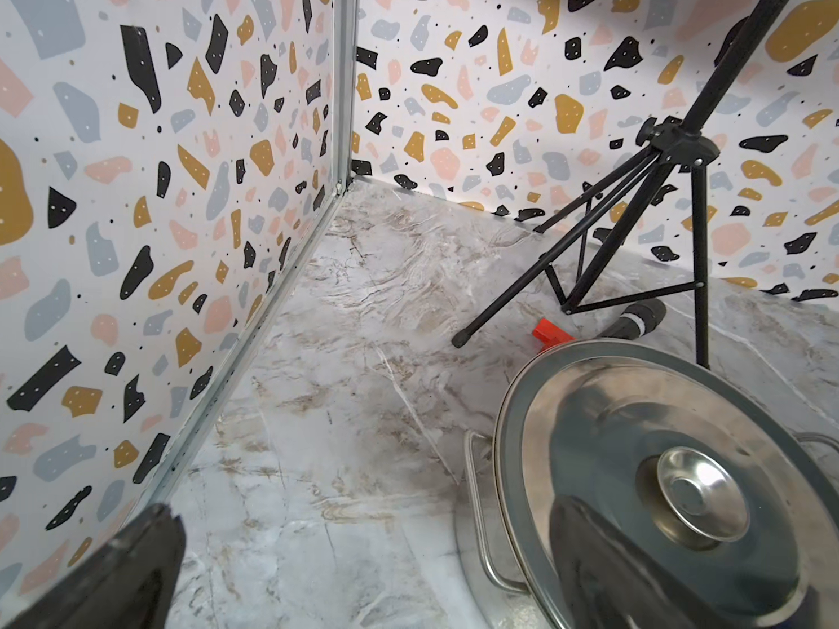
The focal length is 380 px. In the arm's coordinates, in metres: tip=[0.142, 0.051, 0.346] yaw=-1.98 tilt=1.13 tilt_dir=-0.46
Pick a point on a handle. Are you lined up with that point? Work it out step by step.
Handle: at (517, 588)
Spot straight below the gripper: (331, 593)
Gap right in the image: about 0.118 m
Gap up in the image: about -0.005 m
Image right, in the arm's axes = (cos(yaw), sin(yaw)) = (cos(-1.98), sin(-1.98)) = (-0.398, -0.917)
Image up, in the arm's axes = (-sin(yaw), cos(yaw)) = (0.917, -0.398)
Move = gap right * image right + gap up * image up = 0.118 * (-0.398, -0.917) + (-0.005) * (0.917, -0.398) = (-0.052, -0.106) m
Goal = tip + move = (0.142, 0.051) + (-0.052, -0.106) = (0.090, -0.055) m
Distance to move = sqrt((-0.052)^2 + (-0.106)^2) = 0.118 m
Lined up (within 0.02 m)? 0.118 >= 0.02, so no
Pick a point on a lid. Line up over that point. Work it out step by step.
Lid: at (622, 428)
Spot straight below the gripper: (331, 593)
Gap right in the image: about 0.221 m
Gap up in the image: about 0.093 m
Image right, in the arm's axes = (cos(yaw), sin(yaw)) = (cos(-1.98), sin(-1.98)) = (-0.398, -0.917)
Image up, in the arm's axes = (-sin(yaw), cos(yaw)) = (0.917, -0.398)
Move = gap right * image right + gap up * image up = 0.221 * (-0.398, -0.917) + 0.093 * (0.917, -0.398) = (-0.003, -0.240) m
Goal = tip + move = (0.142, 0.051) + (-0.003, -0.240) = (0.139, -0.189) m
Distance to move = sqrt((-0.003)^2 + (-0.240)^2) = 0.240 m
Lined up before moving (within 0.02 m)? 0.240 >= 0.02, so no
